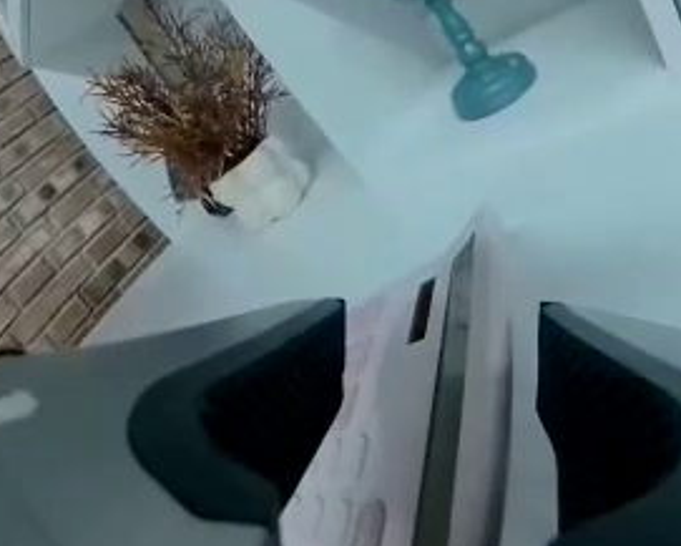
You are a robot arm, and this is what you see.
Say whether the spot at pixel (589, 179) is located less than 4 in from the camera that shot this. no
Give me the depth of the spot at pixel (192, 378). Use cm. Somewhere near 6.7 cm.
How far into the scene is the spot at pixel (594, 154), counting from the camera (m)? Approximately 0.153 m.
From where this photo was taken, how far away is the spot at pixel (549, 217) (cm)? It's about 15.8 cm away.
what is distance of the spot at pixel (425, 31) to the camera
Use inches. Around 15.5 in.
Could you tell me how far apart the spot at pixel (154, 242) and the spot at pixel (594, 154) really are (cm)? 105.1 cm or so.
